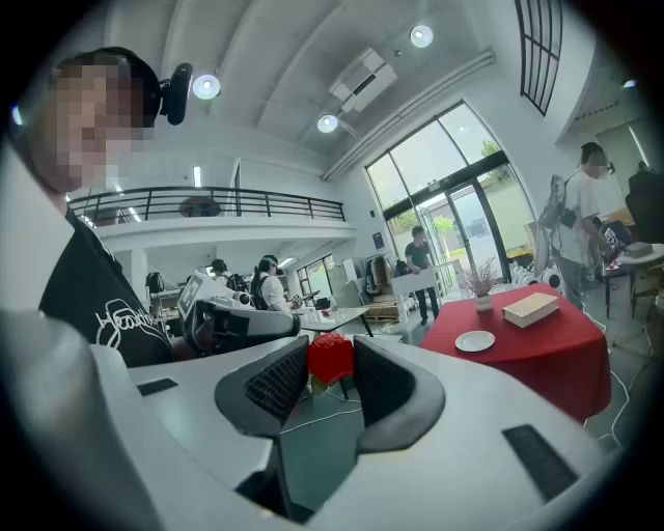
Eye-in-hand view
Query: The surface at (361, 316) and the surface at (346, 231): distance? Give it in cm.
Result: approx 317.7 cm
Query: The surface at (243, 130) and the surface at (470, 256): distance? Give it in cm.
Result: approx 639.0 cm
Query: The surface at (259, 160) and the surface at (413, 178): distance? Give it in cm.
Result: approx 393.7 cm
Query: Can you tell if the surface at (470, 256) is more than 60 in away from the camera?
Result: Yep
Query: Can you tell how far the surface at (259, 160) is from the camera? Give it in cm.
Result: Approximately 339.5 cm.
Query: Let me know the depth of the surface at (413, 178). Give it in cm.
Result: Around 341.6 cm.
